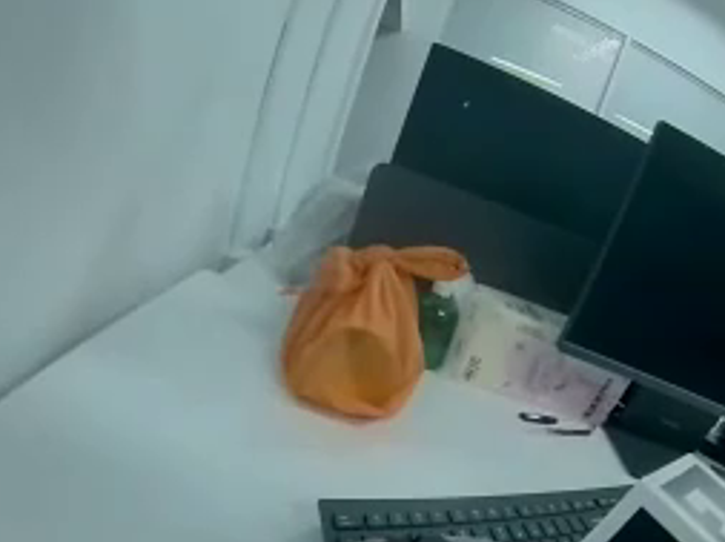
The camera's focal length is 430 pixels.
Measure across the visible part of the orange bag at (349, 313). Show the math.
Actual span: about 14.6 cm
Opposite edges: (302, 292), (420, 345)
Span in the image = sqrt((420 - 302)^2 + (345 - 292)^2) = 129 px
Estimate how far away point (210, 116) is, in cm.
57.5
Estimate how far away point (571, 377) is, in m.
0.626
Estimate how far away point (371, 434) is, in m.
0.447
